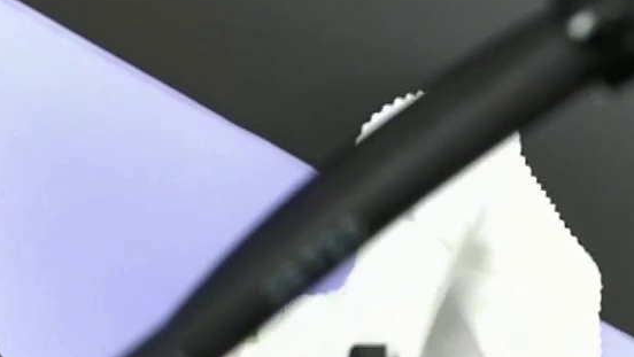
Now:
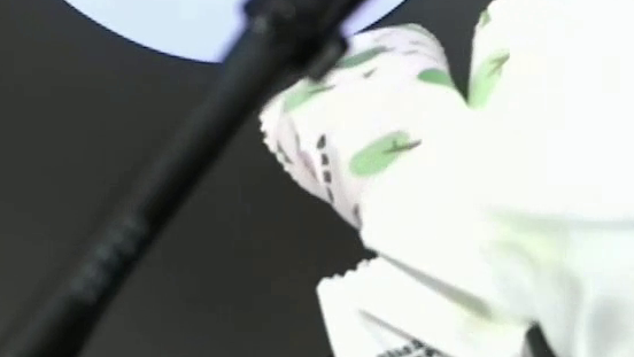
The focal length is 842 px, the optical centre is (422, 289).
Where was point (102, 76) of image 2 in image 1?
out of view
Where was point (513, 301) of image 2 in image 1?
out of view
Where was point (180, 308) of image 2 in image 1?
out of view
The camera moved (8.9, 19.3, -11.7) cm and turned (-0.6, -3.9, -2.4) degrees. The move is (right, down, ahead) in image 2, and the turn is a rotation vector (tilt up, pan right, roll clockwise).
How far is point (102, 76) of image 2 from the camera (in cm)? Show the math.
In image 1: out of view, so can't triangulate
Estimated depth ≈ 41.4 cm
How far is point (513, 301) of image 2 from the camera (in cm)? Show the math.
In image 1: out of view, so can't triangulate
Estimated depth ≈ 16.8 cm
